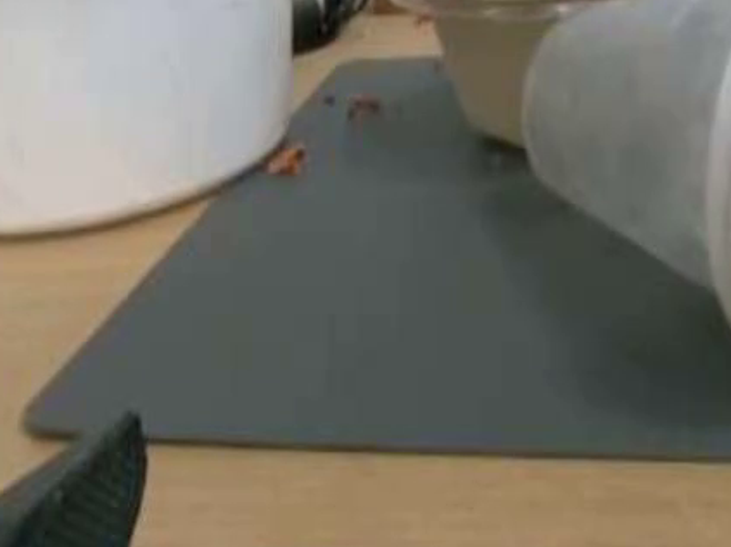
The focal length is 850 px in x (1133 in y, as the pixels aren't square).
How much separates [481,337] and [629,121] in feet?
0.218

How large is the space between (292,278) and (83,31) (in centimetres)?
11.5

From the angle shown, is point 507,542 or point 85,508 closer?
point 85,508

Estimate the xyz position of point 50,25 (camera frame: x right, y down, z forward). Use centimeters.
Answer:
(-12.2, -7.2, 34.0)

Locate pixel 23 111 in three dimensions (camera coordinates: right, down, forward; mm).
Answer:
(-139, -49, 355)

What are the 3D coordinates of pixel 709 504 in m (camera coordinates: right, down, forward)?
(0.080, 0.040, 0.189)

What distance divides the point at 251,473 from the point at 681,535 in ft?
0.359

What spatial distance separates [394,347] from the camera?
0.265 meters

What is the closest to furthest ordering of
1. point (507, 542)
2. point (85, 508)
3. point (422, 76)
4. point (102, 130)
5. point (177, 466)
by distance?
point (85, 508) < point (507, 542) < point (177, 466) < point (102, 130) < point (422, 76)

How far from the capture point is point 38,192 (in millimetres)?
371

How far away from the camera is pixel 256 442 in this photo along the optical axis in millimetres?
233

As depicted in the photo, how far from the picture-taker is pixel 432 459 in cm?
21.8

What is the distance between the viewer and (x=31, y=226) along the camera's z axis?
0.379 meters

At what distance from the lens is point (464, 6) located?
0.343 m

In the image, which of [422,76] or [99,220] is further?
[422,76]

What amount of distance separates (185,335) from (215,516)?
8.7cm

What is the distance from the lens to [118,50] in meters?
0.352

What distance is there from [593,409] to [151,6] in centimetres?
22.3

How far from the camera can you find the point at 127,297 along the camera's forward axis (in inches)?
12.65

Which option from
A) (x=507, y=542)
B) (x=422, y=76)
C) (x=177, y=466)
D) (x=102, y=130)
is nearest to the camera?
(x=507, y=542)

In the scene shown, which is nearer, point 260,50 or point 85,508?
point 85,508

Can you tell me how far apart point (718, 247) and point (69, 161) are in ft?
0.891

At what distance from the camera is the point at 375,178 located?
15.52 inches
